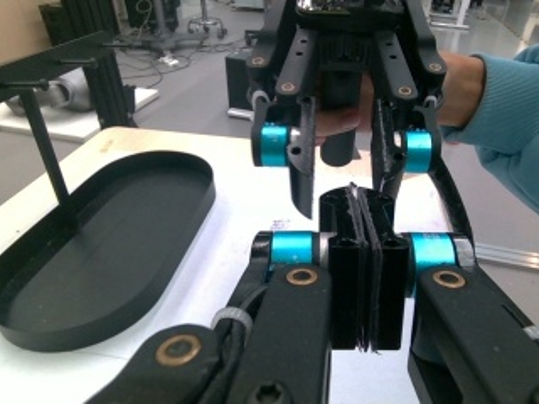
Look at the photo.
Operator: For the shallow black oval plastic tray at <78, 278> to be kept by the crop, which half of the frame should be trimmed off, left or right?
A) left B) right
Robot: B
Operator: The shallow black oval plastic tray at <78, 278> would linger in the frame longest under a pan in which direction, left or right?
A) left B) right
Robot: A
